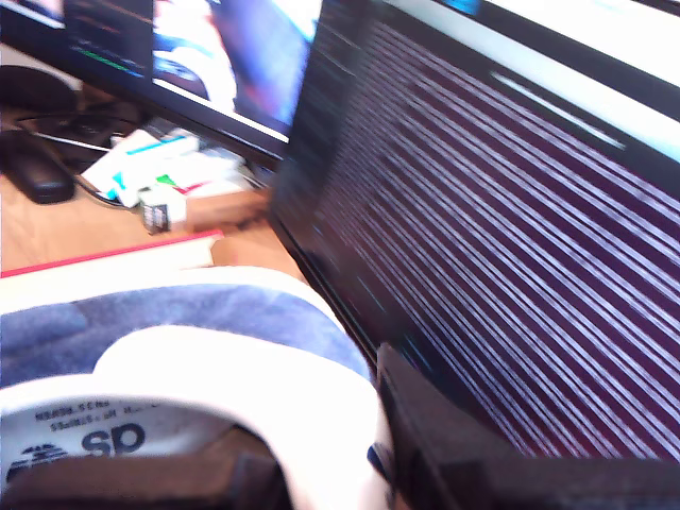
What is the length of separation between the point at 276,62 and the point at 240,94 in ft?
0.233

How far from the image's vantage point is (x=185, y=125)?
676 mm

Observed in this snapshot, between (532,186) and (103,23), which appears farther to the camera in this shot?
(103,23)

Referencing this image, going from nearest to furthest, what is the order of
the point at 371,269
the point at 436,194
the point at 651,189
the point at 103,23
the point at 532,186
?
1. the point at 651,189
2. the point at 532,186
3. the point at 436,194
4. the point at 371,269
5. the point at 103,23

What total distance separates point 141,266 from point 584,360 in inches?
19.41

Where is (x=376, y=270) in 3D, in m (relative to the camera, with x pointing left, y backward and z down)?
(-0.026, -0.419, 0.013)

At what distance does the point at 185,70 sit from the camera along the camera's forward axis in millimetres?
629

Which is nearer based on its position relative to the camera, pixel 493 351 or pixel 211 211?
pixel 493 351

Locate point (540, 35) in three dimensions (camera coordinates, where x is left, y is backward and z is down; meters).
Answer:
(-0.110, -0.275, -0.124)

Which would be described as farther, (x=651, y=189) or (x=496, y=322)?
(x=496, y=322)

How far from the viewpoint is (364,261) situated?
0.431 m

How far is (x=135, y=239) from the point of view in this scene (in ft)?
2.192

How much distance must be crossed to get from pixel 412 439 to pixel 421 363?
0.301 meters

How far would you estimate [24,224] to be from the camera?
643 millimetres

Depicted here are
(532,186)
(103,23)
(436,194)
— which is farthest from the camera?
(103,23)

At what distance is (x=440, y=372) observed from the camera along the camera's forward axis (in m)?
0.364

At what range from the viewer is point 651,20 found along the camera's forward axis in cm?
22.7

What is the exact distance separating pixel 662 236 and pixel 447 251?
0.140 meters

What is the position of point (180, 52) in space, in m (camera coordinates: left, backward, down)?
(0.211, -0.617, -0.257)

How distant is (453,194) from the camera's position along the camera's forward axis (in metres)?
0.340

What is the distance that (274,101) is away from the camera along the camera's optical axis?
0.601m

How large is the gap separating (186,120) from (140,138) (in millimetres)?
101

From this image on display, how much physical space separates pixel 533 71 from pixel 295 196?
298mm
